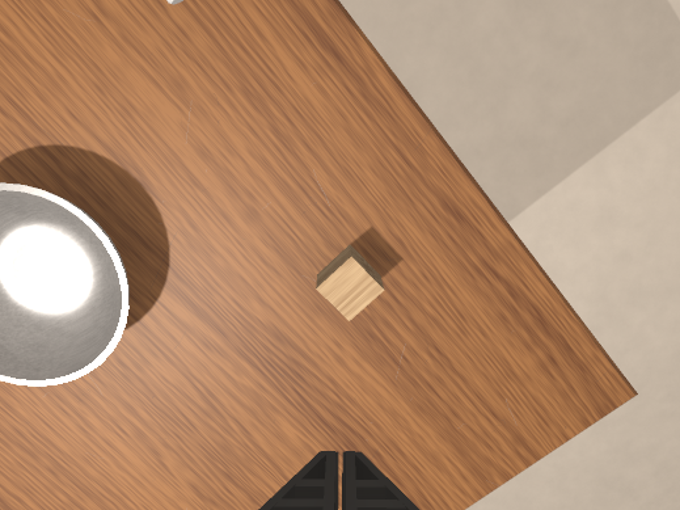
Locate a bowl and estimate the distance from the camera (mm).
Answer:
(21, 285), 264 mm

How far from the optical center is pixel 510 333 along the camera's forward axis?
278mm

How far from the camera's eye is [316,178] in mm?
256

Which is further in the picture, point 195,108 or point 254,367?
point 254,367

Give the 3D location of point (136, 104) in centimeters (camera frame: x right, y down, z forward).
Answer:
(-9.1, -6.8, 24.6)

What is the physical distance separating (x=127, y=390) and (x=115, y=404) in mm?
11

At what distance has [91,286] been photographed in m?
0.264

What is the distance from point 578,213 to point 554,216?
0.045 meters

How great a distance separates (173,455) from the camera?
294 millimetres

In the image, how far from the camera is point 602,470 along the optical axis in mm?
1184

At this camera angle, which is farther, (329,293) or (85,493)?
(85,493)

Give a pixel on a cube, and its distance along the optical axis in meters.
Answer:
(349, 282), 0.246 meters

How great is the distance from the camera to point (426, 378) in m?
0.284

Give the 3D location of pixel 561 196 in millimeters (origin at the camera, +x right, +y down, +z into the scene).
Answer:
(415, -110, 1024)

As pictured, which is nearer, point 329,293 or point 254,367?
point 329,293

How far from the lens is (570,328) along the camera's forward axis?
27.7 centimetres

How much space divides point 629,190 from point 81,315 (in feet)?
3.349

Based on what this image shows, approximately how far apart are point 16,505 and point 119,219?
180mm

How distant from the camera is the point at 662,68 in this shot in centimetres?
96.7
